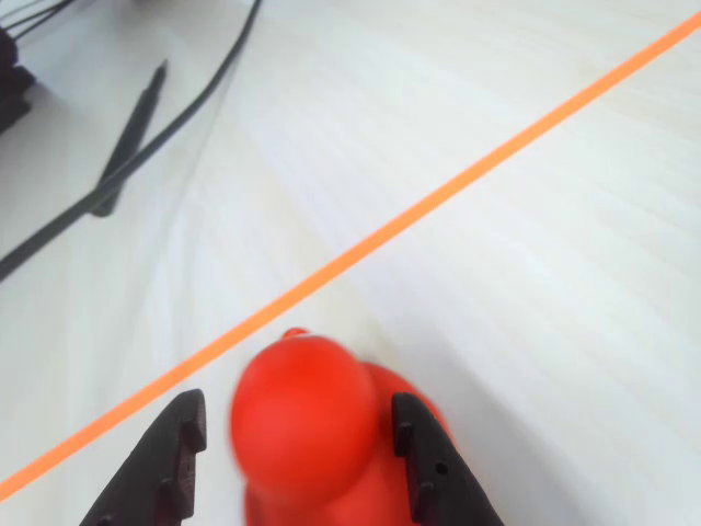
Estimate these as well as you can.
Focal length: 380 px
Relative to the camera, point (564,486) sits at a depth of 0.10 metres.
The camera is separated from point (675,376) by 0.11 metres.
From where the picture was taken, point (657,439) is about 0.10 metres away.
